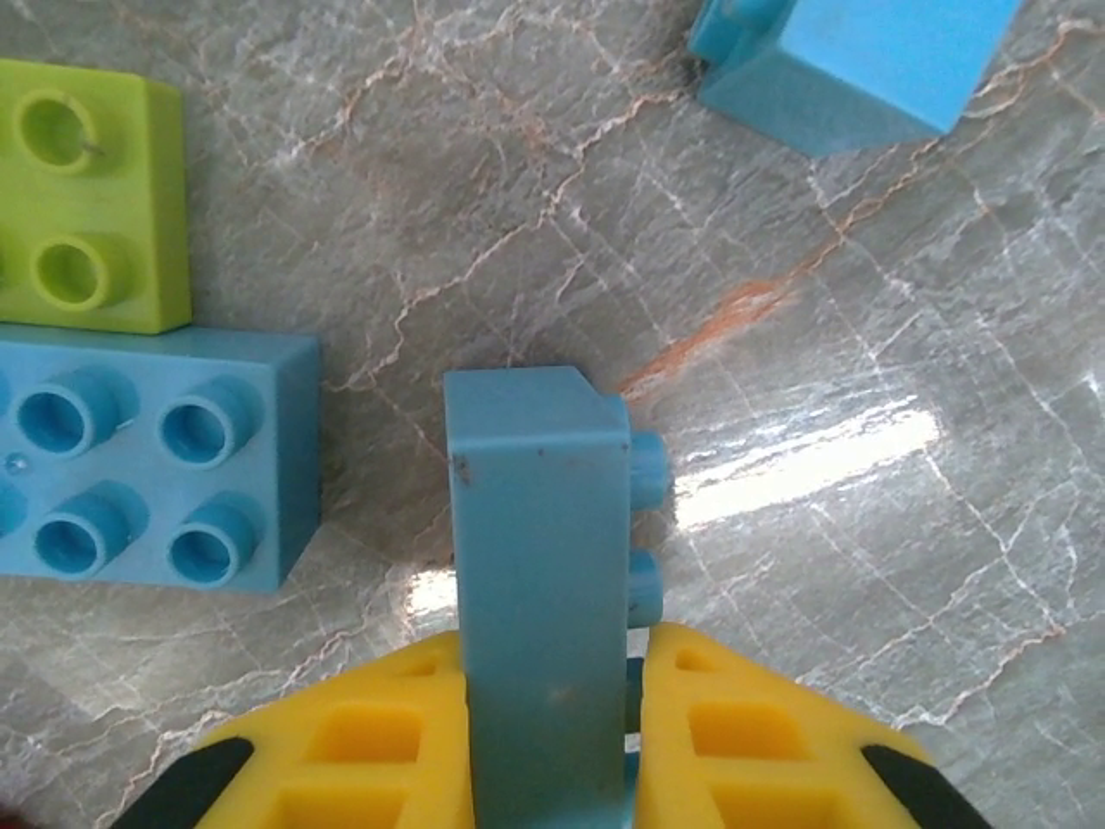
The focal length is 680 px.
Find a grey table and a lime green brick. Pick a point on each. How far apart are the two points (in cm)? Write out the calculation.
Grey table: at (829, 432), depth ≈ 10.7 cm
Lime green brick: at (87, 216), depth ≈ 8.4 cm
Difference across the image ≈ 10.6 cm
Depth difference = 10.7 − 8.4 = 2.3 cm
Straight-line distance = √(difference across the image² + depth difference²) = √(10.6² + 2.3²) = 10.8 cm
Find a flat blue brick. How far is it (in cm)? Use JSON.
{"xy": [147, 453], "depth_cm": 8.4}
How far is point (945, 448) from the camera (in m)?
0.108
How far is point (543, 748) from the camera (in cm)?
8.1
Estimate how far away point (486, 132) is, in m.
0.092
